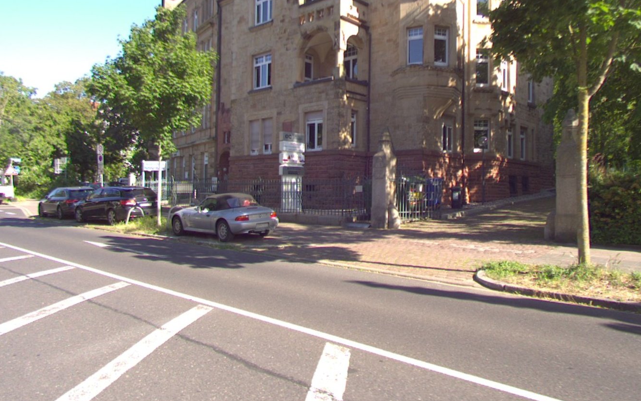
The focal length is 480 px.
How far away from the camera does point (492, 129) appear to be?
964 inches

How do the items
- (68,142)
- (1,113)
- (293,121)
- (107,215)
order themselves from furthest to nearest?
(1,113) → (68,142) → (293,121) → (107,215)

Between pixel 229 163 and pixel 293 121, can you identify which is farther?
pixel 229 163

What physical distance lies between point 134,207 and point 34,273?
10.1 meters

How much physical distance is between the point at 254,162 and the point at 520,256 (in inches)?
703

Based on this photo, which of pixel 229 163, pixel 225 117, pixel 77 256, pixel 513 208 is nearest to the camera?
pixel 77 256

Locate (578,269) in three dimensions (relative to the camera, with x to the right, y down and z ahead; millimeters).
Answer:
(4986, 1301, 9088)

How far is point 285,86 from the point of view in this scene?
2471 centimetres

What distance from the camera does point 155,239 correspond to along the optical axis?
629 inches

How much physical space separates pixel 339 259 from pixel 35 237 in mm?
12063

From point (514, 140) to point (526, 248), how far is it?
16.6 m

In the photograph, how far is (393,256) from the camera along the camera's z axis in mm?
11406

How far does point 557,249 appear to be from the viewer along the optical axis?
38.0 feet

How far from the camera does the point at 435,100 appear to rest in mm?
21253

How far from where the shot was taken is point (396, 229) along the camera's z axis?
15.3 meters

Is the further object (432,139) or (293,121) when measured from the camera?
(293,121)

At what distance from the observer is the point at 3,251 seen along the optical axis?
12596 mm

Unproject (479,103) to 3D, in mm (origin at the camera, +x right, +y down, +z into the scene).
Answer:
(8257, -4861, 24270)

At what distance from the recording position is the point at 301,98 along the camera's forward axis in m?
23.8

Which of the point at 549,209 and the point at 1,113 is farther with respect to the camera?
the point at 1,113

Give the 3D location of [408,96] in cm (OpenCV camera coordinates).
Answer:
(402, -463, 2147)

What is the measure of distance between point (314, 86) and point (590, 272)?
57.3 ft

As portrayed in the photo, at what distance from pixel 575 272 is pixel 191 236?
1030 cm
